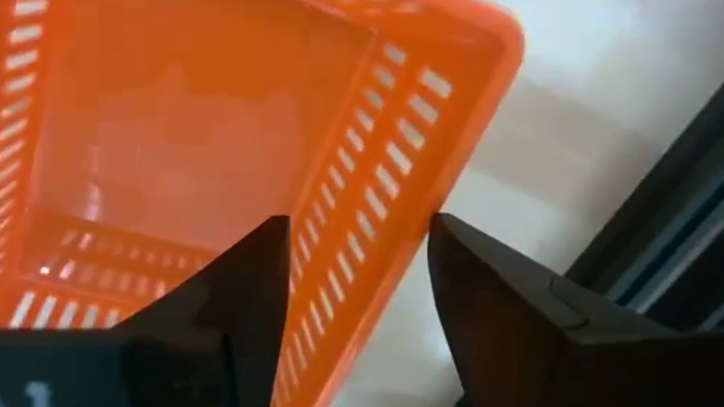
To point right at the orange basket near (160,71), the image-frame shift for the gripper is up.
The approach depth from the fingertips to the orange basket is about 58 mm.
Taken left-right from the claw, the orange basket is located 61 mm left.
